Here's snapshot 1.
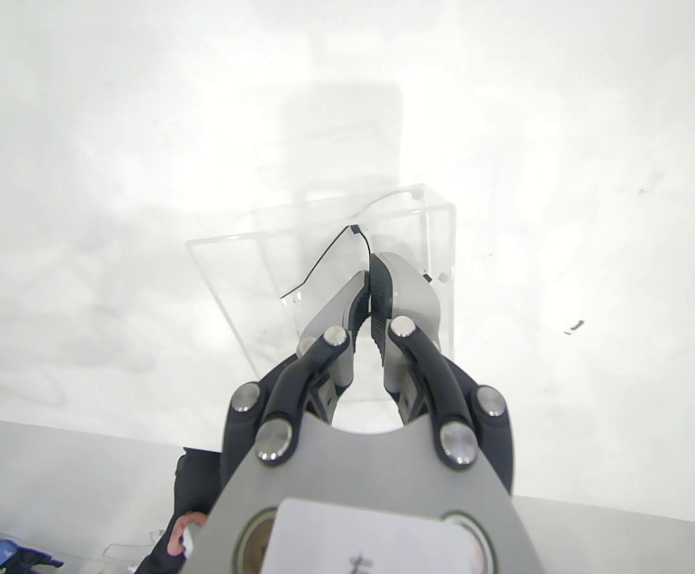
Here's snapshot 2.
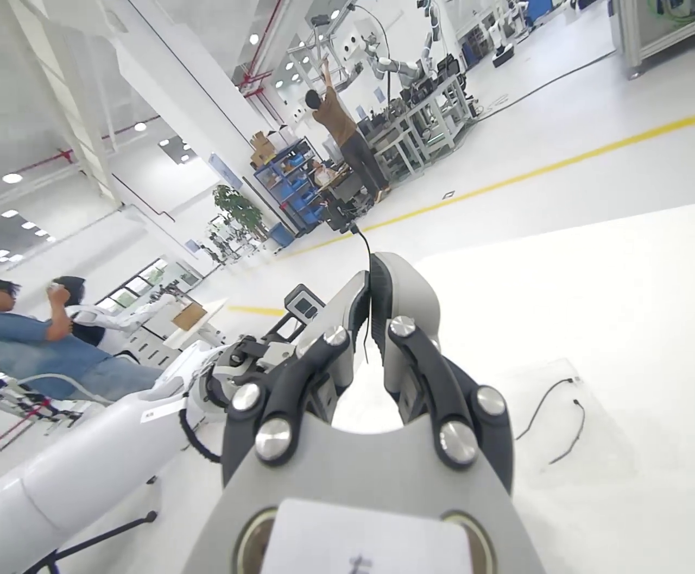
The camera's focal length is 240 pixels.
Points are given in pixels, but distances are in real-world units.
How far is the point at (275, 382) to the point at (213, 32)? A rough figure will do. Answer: Straight line: 688 centimetres.
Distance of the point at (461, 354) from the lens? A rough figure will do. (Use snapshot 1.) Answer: About 16 centimetres from the camera.
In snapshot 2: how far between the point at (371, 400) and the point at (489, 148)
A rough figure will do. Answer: approx 326 centimetres
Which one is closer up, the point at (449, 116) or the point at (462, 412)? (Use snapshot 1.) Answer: The point at (462, 412) is nearer the lens.
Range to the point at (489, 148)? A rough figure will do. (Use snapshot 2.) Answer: About 285 centimetres.
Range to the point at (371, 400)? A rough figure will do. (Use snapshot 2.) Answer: I'd estimate 43 centimetres.
